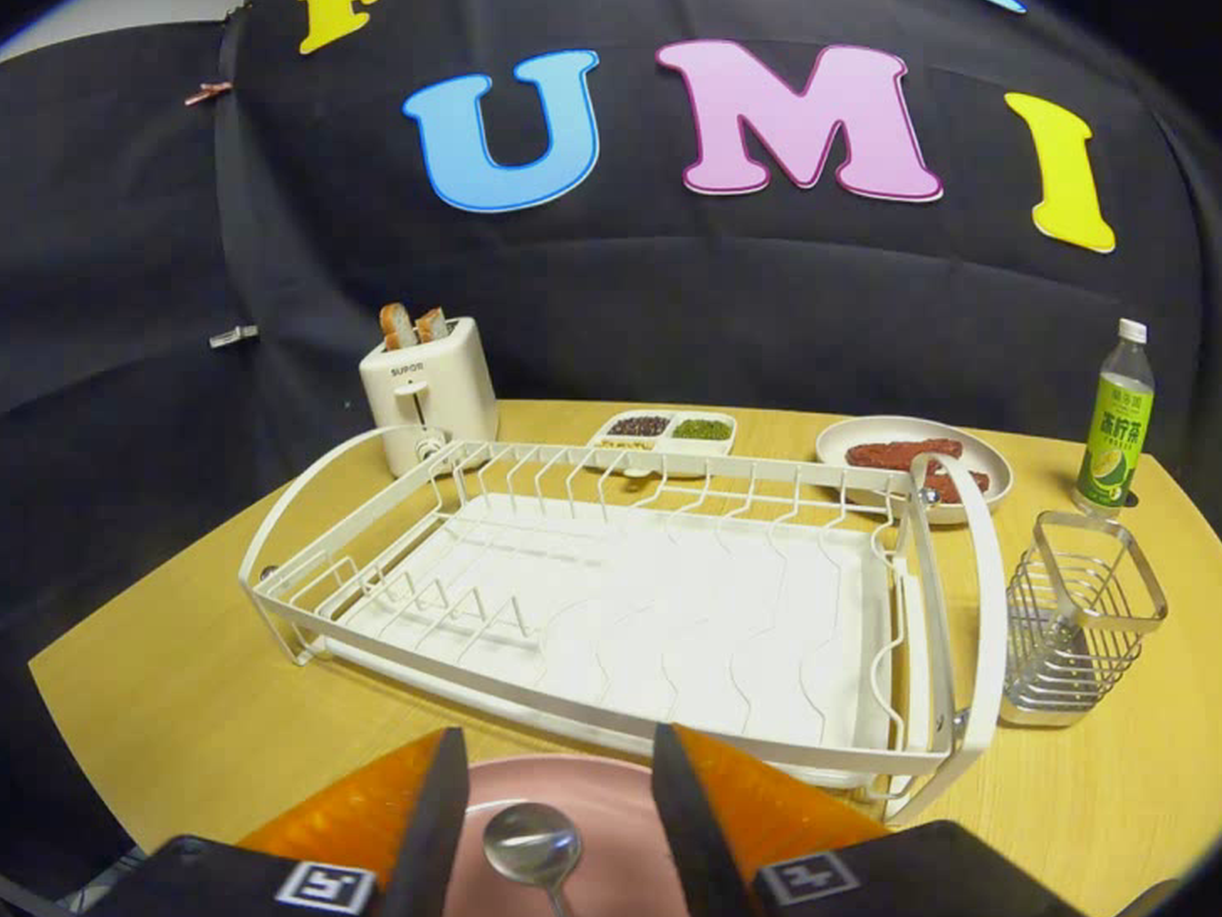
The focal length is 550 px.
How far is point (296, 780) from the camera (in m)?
0.26
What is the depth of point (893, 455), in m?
0.48
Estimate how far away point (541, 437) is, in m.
0.68
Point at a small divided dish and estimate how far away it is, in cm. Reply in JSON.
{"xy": [685, 455], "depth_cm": 40.4}
